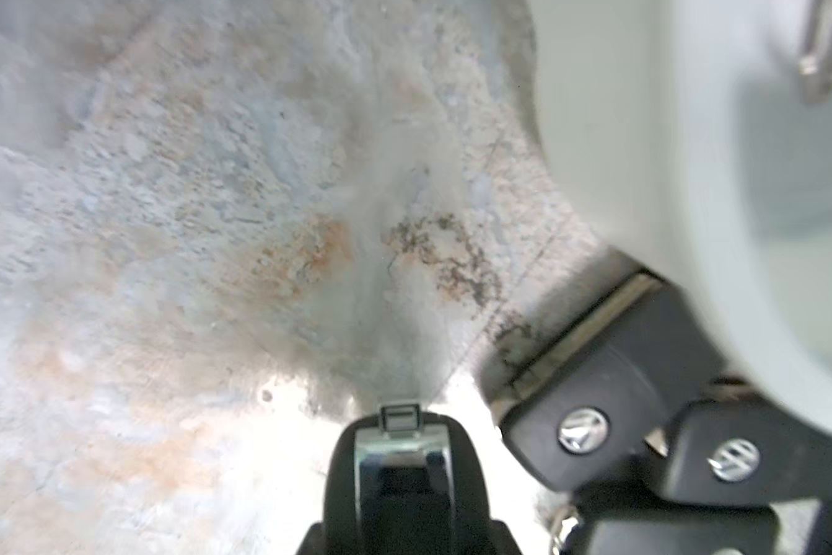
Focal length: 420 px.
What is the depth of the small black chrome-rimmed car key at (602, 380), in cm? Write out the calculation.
Real size ~ 3.1 cm
Edges: (564, 337), (647, 432)
Size in pixels = sqrt((647 - 564)**2 + (432 - 337)**2) = 126 px
Depth = focal length * real size / size in pixels = 420 * 3.1 / 126 = 10.3 cm
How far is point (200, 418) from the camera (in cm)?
11.6
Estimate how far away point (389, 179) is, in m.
0.099
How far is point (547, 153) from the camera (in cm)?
10.0
